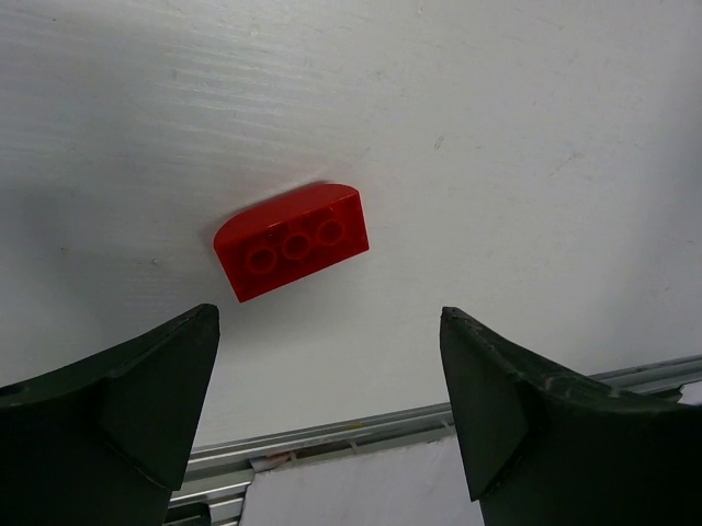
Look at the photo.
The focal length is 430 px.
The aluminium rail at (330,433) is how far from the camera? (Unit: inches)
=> About 12.2in
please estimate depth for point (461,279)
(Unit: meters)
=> About 0.273m
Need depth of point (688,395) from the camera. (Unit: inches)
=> About 22.4in
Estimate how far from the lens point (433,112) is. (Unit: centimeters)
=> About 20.1cm
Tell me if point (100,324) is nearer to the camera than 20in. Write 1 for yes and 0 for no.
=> 1
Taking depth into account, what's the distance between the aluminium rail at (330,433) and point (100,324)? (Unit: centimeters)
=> About 18.2cm
